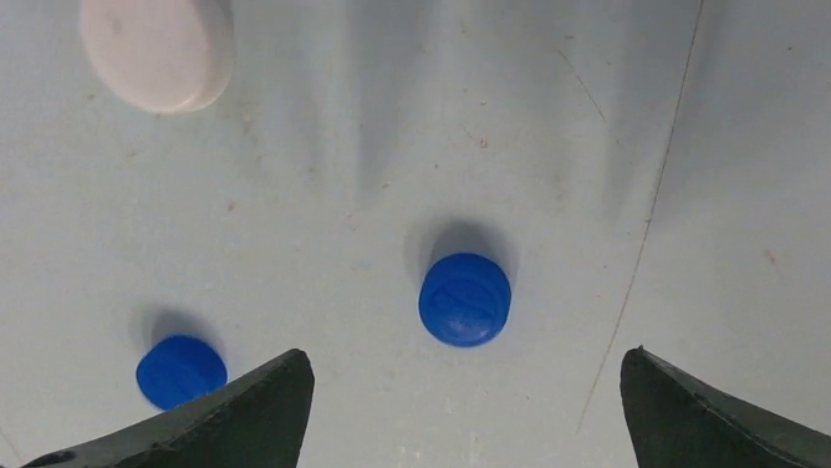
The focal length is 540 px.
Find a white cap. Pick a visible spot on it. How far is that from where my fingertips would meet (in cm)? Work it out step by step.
Where the fingertips would meet: at (464, 364), depth ≈ 14.9 cm
White cap: at (157, 51), depth ≈ 15.0 cm
Ahead = object depth - fingertip depth = 15.0 - 14.9 = 0.1 cm
Right of the fingertips ≈ -8.7 cm
Down from the fingertips ≈ -8.8 cm
Straight-line distance = √(ahead² + right² + down²) = √(0.1² + (-8.7)² + (-8.8)²) = 12.4 cm
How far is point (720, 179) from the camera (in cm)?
16.0
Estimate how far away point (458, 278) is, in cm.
17.1
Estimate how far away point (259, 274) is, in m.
0.189
